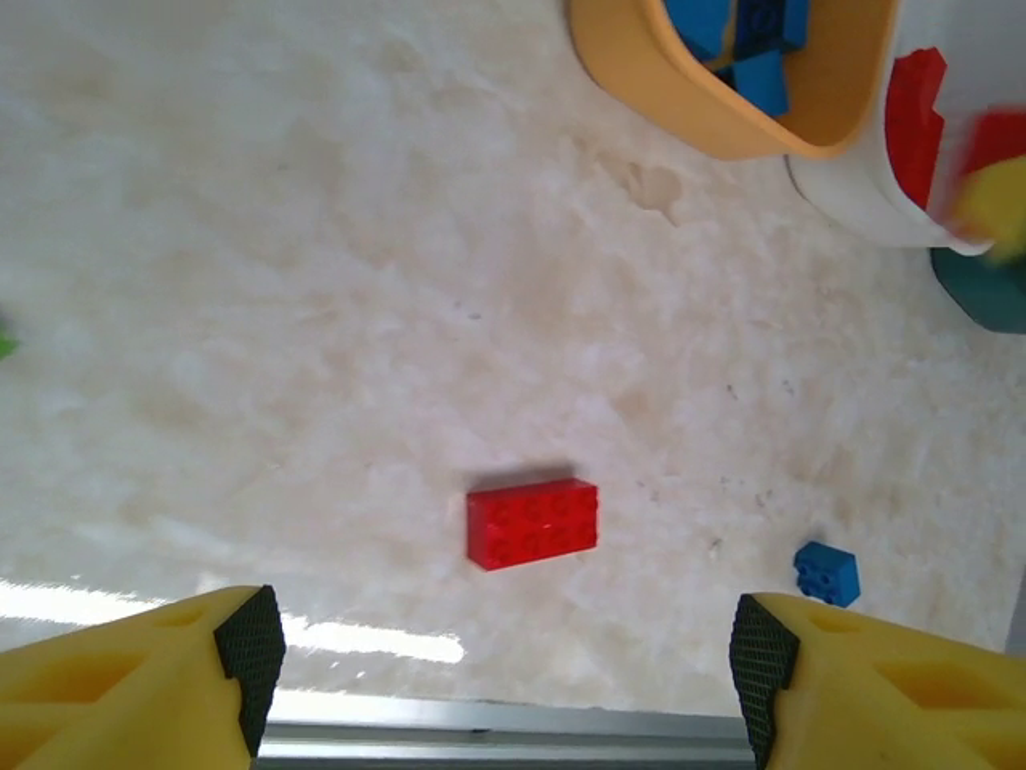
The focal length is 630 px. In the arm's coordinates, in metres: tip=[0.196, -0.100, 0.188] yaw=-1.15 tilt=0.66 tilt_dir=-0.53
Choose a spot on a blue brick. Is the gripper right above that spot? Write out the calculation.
Blue brick: at (757, 36)
Where the gripper would land: (260, 443)
Gap right in the picture: about 0.253 m
Gap up in the picture: about 0.202 m
Picture right, in the arm's axes = (cos(yaw), sin(yaw)) = (cos(-1.15), sin(-1.15)) = (0.408, -0.913)
Picture up, in the arm's axes = (-sin(yaw), cos(yaw)) = (0.913, 0.408)
Move = gap right * picture right + gap up * picture up = 0.253 * (0.408, -0.913) + 0.202 * (0.913, 0.408) = (0.288, -0.149) m
Target = tip + move = (0.196, -0.100) + (0.288, -0.149) = (0.484, -0.249) m
Length of the move = sqrt(0.288^2 + (-0.149)^2) = 0.324 m
Lined up (within 0.02 m)? 0.324 >= 0.02, so no
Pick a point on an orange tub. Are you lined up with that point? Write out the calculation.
Orange tub: at (629, 47)
Where the gripper would land: (260, 443)
Gap right in the picture: about 0.143 m
Gap up in the picture: about 0.164 m
Picture right, in the arm's axes = (cos(yaw), sin(yaw)) = (cos(-1.15), sin(-1.15)) = (0.408, -0.913)
Picture up, in the arm's axes = (-sin(yaw), cos(yaw)) = (0.913, 0.408)
Move = gap right * picture right + gap up * picture up = 0.143 * (0.408, -0.913) + 0.164 * (0.913, 0.408) = (0.208, -0.064) m
Target = tip + move = (0.196, -0.100) + (0.208, -0.064) = (0.404, -0.164) m
Length of the move = sqrt(0.208^2 + (-0.064)^2) = 0.218 m
Lined up (within 0.02 m)? 0.218 >= 0.02, so no
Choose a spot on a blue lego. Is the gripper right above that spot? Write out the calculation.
Blue lego: at (828, 570)
Where the gripper would land: (260, 443)
Gap right in the picture: about 0.340 m
Gap up in the picture: about -0.109 m
Picture right, in the arm's axes = (cos(yaw), sin(yaw)) = (cos(-1.15), sin(-1.15)) = (0.408, -0.913)
Picture up, in the arm's axes = (-sin(yaw), cos(yaw)) = (0.913, 0.408)
Move = gap right * picture right + gap up * picture up = 0.340 * (0.408, -0.913) + (-0.109) * (0.913, 0.408) = (0.039, -0.355) m
Target = tip + move = (0.196, -0.100) + (0.039, -0.355) = (0.235, -0.455) m
Length of the move = sqrt(0.039^2 + (-0.355)^2) = 0.357 m
Lined up (within 0.02 m)? 0.357 >= 0.02, so no
